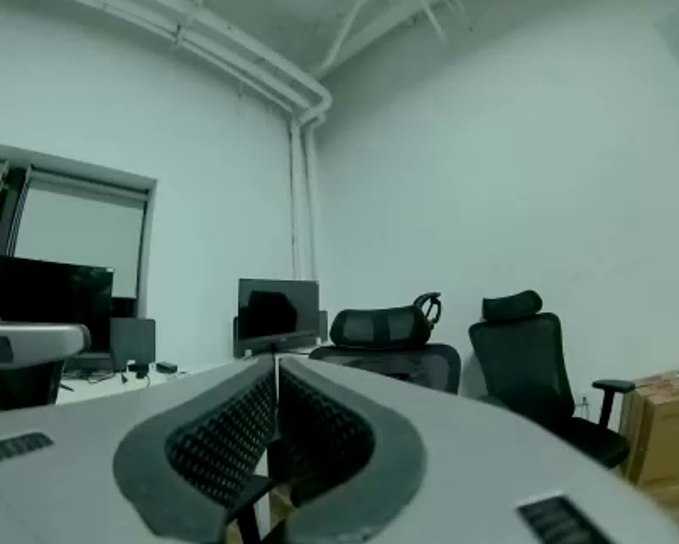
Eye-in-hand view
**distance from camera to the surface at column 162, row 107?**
1.23 m.

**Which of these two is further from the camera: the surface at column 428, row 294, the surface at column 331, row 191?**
The surface at column 331, row 191.

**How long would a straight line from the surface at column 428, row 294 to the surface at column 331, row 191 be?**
1.36 m.

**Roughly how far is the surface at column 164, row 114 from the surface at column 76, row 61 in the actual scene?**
0.74 m.

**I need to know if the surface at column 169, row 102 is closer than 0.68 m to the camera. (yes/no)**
No.

